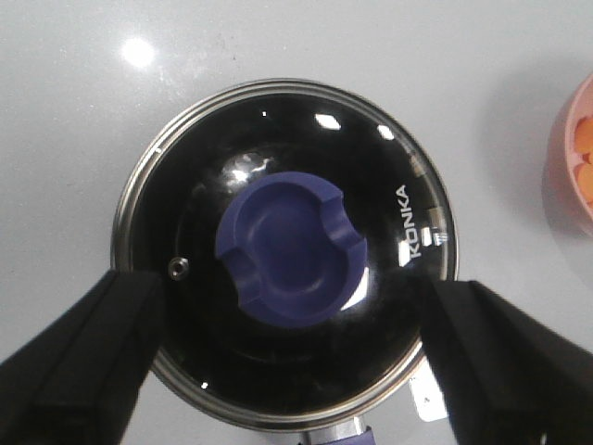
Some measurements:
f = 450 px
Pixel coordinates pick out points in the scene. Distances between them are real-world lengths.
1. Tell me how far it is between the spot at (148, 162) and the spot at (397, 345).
Roughly 6.0 inches.
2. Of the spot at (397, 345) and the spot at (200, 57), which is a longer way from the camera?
The spot at (200, 57), it's more distant.
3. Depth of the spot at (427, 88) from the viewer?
13.0 inches, roughly.
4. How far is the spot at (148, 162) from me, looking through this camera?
9.0 inches.
